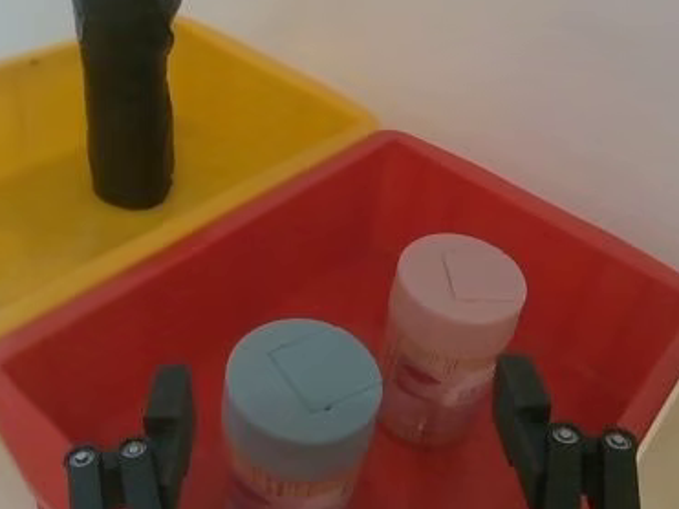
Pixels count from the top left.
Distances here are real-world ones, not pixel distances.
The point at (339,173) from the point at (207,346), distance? 103 mm
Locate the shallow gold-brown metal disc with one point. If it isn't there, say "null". null
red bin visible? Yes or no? yes
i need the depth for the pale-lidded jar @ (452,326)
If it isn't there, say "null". 264 mm
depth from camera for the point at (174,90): 468 mm
